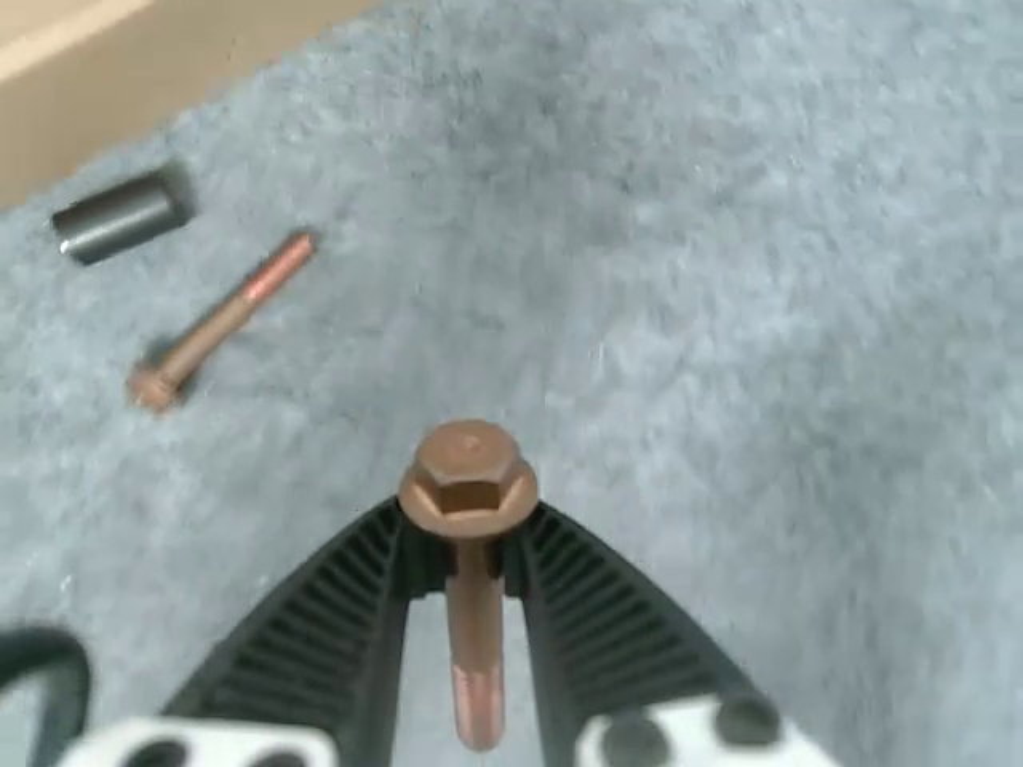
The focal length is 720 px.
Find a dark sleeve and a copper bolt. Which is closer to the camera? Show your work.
Dark sleeve: pixel (120, 216), depth ≈ 21.8 cm
Copper bolt: pixel (467, 552), depth ≈ 11.4 cm
Compare the depths: 11.4 < 21.8
Closer: copper bolt
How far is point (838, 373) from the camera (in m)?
0.291
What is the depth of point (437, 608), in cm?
26.3
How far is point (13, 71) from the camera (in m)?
0.164
